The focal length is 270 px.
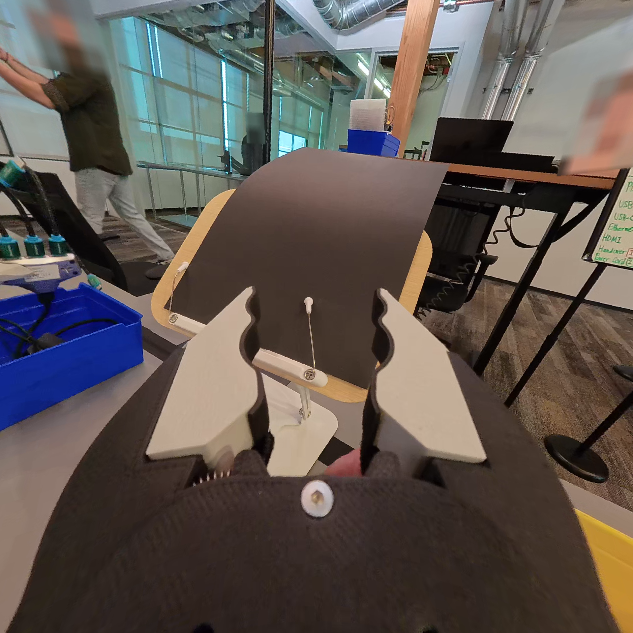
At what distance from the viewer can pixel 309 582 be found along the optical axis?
0.040 meters

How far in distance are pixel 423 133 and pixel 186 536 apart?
14.856 feet

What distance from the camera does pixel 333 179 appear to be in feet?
1.386

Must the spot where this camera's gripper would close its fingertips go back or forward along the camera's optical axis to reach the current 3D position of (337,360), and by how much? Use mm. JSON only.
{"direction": "forward", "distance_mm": 135}

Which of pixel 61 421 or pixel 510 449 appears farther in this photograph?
pixel 61 421

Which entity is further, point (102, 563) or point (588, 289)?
point (588, 289)

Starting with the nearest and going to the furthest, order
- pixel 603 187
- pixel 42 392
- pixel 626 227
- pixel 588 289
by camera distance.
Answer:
1. pixel 42 392
2. pixel 626 227
3. pixel 603 187
4. pixel 588 289

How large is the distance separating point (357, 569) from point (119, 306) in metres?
0.590

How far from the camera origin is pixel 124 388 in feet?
1.470

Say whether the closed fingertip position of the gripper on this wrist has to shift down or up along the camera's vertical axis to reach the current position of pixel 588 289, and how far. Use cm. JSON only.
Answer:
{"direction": "up", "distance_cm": 11.1}

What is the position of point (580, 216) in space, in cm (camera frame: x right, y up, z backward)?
(128.5, 48.6, -129.3)

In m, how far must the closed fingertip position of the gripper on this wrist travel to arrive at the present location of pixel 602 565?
0.381

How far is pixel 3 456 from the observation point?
1.095 ft

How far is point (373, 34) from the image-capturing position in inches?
118.87

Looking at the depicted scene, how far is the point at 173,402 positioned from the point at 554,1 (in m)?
3.711

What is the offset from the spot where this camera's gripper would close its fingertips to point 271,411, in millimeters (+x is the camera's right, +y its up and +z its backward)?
(-73, -170, -281)

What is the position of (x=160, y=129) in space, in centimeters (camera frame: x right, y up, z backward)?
(-263.3, 316.8, -448.9)

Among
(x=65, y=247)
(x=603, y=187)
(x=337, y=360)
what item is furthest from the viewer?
(x=603, y=187)

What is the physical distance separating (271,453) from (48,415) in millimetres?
333

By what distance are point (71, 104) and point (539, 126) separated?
4411mm

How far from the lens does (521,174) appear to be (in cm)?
107.4

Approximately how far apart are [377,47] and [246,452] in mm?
4372

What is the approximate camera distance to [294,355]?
0.295 m

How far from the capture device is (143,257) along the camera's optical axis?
9.875 ft

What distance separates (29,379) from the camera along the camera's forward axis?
1.177 feet

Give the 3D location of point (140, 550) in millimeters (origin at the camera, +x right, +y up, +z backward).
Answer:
(-29, -38, -43)

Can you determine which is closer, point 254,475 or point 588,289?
point 254,475
